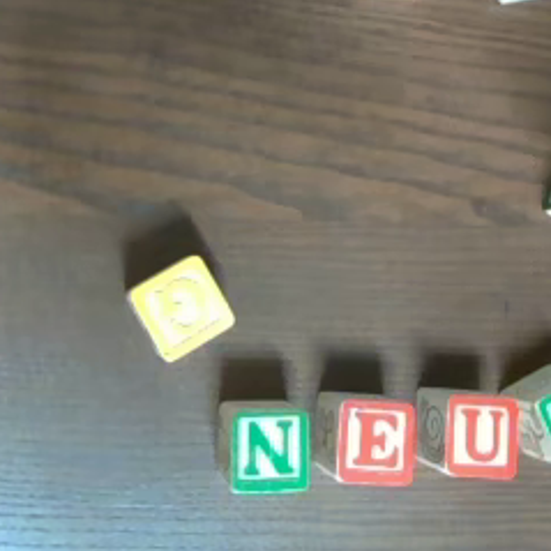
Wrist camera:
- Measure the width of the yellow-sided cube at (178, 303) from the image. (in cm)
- Around 3.0 centimetres.
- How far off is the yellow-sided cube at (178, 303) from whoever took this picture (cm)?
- Around 27.9 centimetres.
